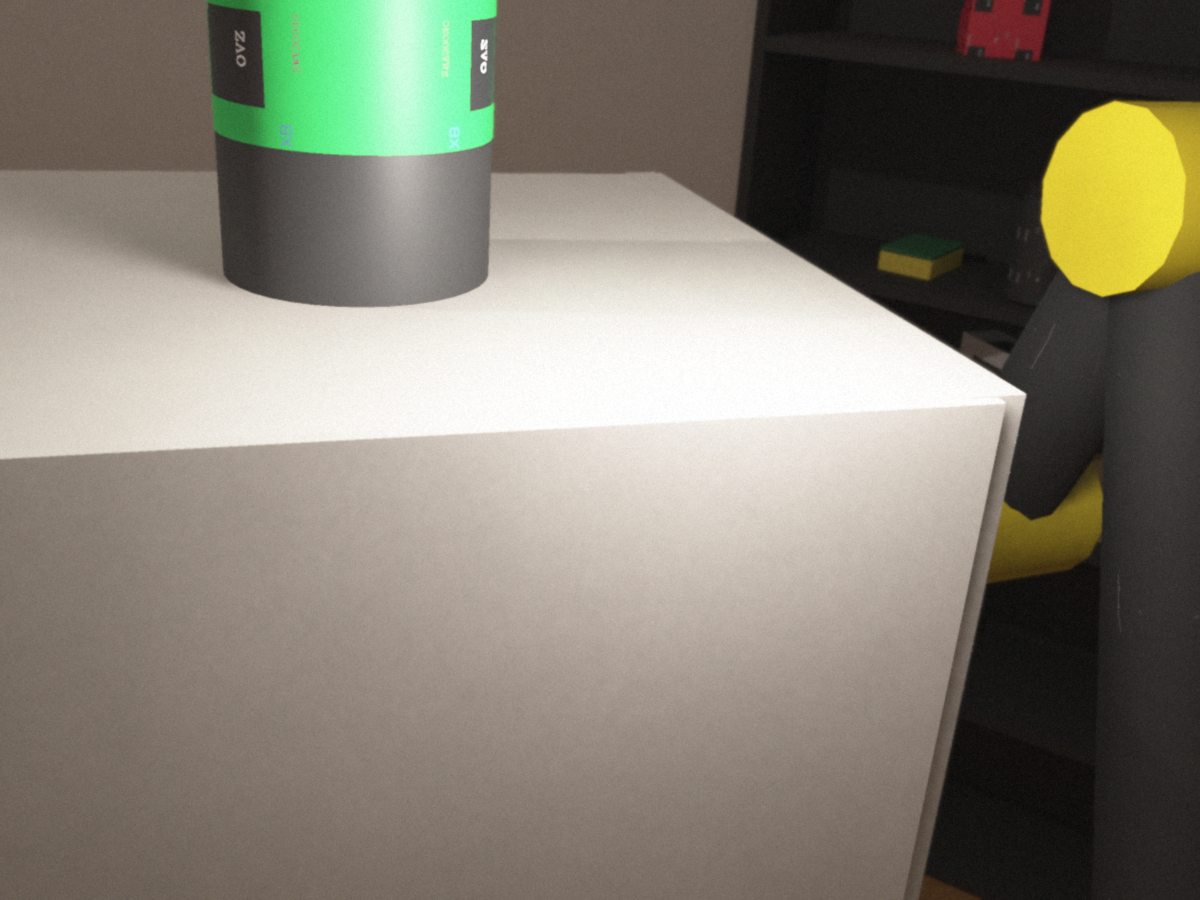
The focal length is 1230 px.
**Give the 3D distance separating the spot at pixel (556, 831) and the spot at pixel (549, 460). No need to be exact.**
About 10 cm

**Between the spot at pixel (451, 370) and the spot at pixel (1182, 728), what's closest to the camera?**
The spot at pixel (451, 370)

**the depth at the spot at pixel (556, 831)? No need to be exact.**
About 30 cm

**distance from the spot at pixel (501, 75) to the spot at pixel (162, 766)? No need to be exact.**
About 292 cm

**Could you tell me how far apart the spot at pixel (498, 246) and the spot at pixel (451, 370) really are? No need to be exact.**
About 12 cm

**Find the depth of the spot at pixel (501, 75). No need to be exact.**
About 300 cm

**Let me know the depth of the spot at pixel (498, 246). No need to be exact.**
About 39 cm

